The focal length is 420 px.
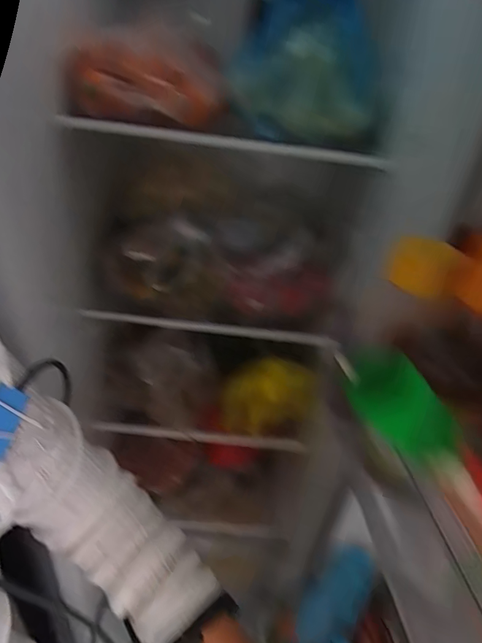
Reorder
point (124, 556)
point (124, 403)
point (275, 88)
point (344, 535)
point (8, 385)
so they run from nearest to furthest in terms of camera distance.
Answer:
point (8, 385)
point (124, 556)
point (344, 535)
point (275, 88)
point (124, 403)

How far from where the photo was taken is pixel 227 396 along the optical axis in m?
0.81

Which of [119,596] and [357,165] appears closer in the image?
[119,596]

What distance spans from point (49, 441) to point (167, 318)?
0.37 metres

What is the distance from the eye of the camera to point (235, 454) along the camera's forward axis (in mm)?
1044

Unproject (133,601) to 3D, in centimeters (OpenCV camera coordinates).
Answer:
(-9.3, 24.3, 36.8)

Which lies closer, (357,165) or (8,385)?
(8,385)

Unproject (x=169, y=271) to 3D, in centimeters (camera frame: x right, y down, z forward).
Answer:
(-11.2, -7.8, 66.4)

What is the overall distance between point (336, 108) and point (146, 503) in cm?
50.5

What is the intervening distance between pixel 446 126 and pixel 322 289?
0.29 meters

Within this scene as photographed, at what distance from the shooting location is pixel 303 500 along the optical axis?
96.4 centimetres

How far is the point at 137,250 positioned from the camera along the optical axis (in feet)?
1.86

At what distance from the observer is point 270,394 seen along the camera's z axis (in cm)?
78.4

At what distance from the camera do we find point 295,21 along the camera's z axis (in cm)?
49.5

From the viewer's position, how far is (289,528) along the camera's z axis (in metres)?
0.95

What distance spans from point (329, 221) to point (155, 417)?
0.48m

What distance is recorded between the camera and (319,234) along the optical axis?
2.379ft

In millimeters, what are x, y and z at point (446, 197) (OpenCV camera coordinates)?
(376, -227, 776)

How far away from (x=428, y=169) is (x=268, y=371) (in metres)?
0.43

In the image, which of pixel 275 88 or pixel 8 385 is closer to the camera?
pixel 8 385

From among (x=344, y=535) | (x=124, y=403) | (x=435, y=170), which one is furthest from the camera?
(x=124, y=403)

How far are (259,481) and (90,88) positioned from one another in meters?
0.86

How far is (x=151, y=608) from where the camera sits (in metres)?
0.36
